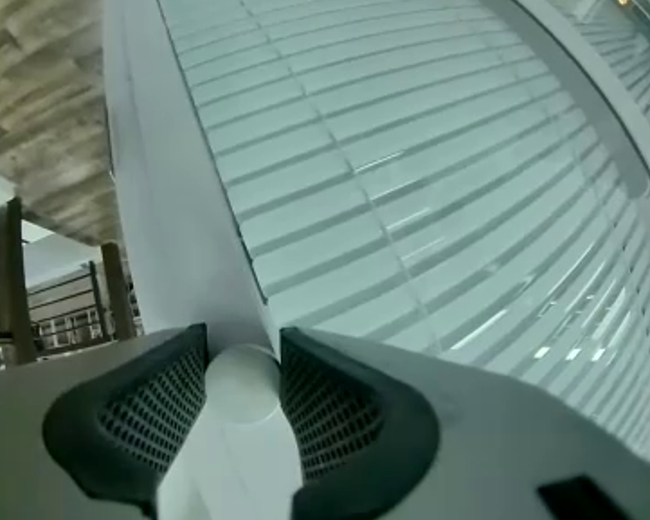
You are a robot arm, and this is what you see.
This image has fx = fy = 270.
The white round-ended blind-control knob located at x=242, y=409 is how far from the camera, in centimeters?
11.2 centimeters or so.

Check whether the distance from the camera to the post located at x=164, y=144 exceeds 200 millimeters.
No.

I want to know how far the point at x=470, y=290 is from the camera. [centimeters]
17.1 centimeters from the camera.

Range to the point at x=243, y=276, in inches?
Estimated at 4.6 inches.

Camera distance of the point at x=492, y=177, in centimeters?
Looks like 19.2 centimeters.

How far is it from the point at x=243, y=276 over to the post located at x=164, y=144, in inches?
Looks like 3.3 inches.

